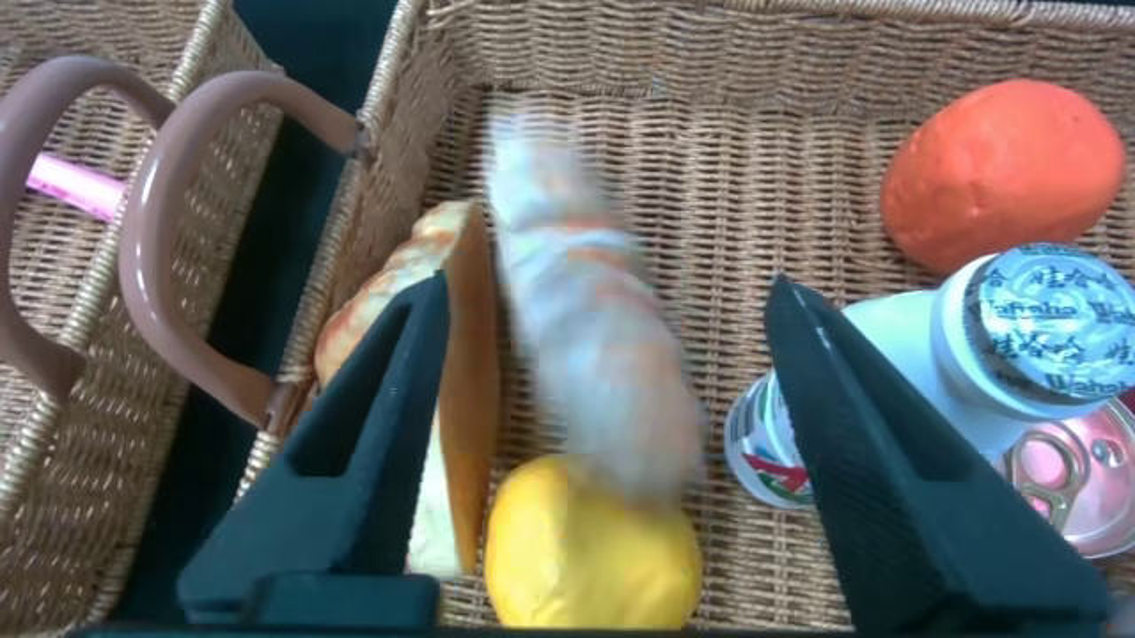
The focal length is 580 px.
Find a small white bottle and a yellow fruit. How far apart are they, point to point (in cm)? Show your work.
Small white bottle: at (1011, 342), depth: about 10.1 cm
Yellow fruit: at (593, 559), depth: about 16.5 cm
Difference across the image: about 9.6 cm
Depth difference = 16.5 - 10.1 = 6.4 cm
Distance = sqrt(difference across the image^2 + depth difference^2) = sqrt(9.6^2 + 6.4^2) = 11.5 cm
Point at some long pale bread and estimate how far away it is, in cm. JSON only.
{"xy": [447, 245], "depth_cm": 21.4}
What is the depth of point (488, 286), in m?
0.24
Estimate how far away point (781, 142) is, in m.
0.29
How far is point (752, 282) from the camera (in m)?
0.27
